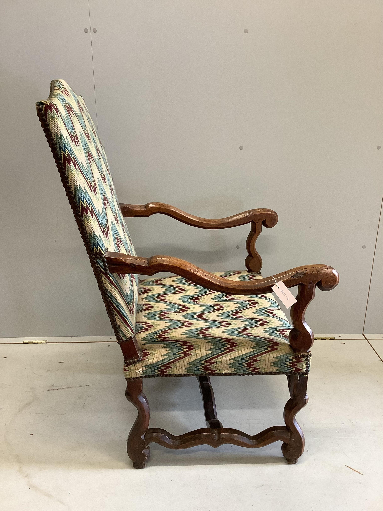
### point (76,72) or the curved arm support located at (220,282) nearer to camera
curved arm support located at (220,282)

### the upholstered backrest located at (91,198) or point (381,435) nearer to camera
upholstered backrest located at (91,198)

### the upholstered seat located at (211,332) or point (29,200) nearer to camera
upholstered seat located at (211,332)

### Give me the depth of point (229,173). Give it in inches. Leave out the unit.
92.7

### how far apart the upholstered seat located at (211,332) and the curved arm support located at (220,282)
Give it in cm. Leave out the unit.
19.0

